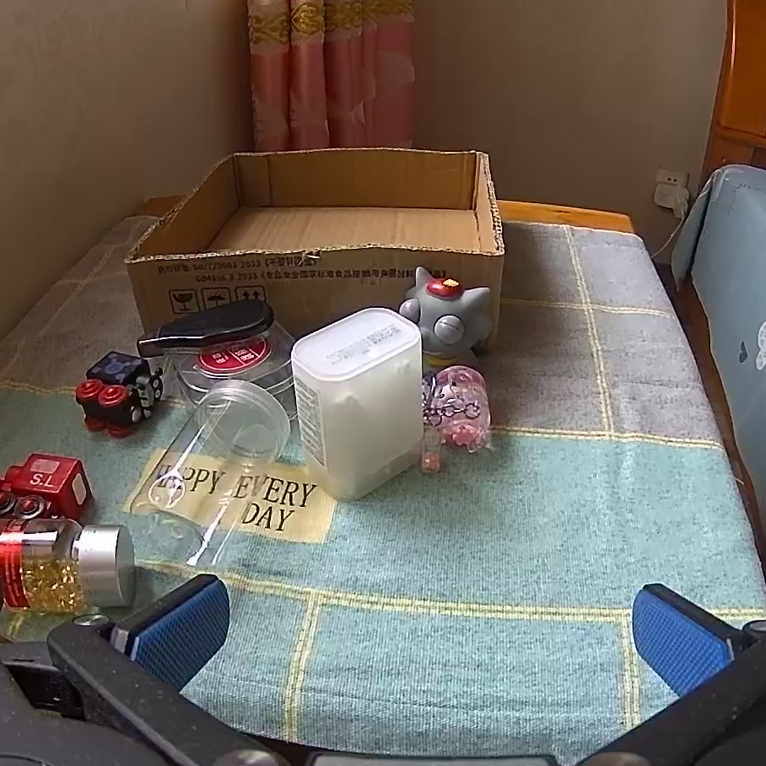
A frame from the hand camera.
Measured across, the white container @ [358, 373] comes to 2.5 inches.
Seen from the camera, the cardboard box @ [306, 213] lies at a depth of 23.2 inches.
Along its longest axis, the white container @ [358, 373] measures 3.7 inches.
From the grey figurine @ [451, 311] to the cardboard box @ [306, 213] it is 11.8 inches.
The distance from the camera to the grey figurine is 14.5 inches.
